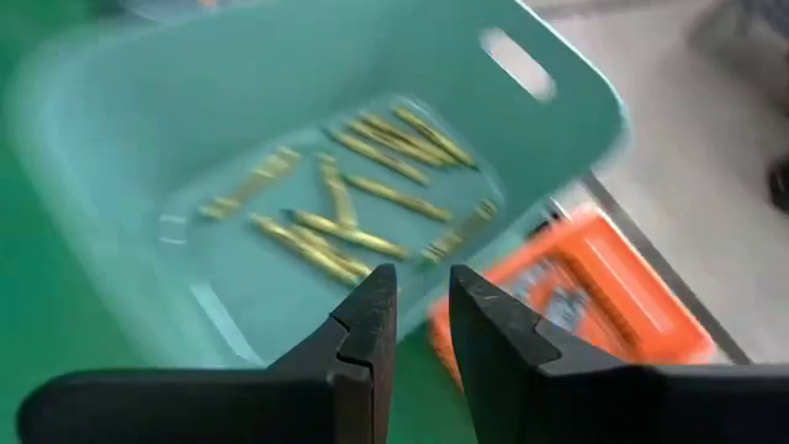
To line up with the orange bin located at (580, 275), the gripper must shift right.
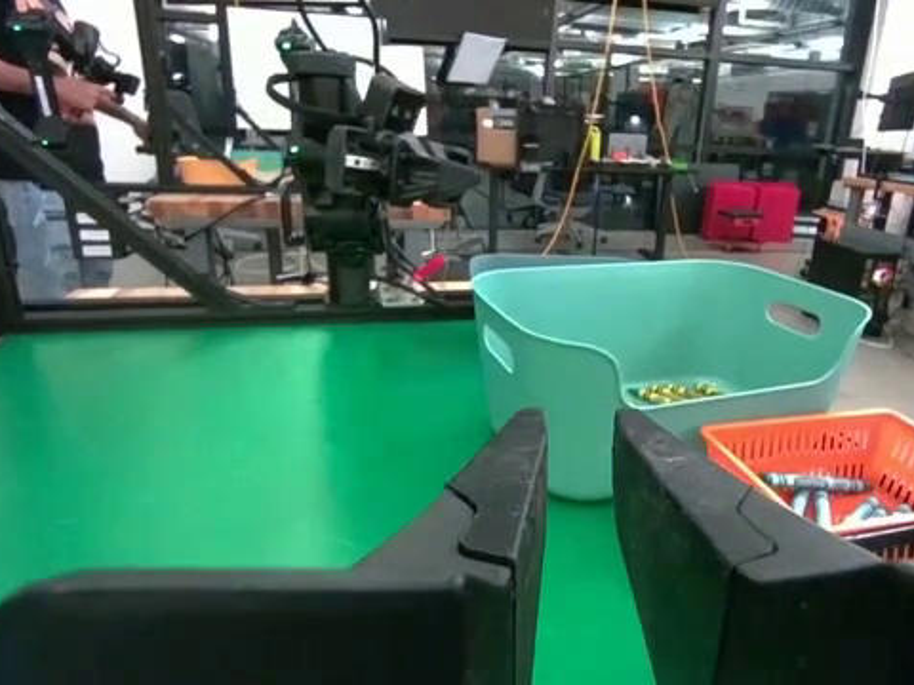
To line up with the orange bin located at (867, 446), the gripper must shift right.
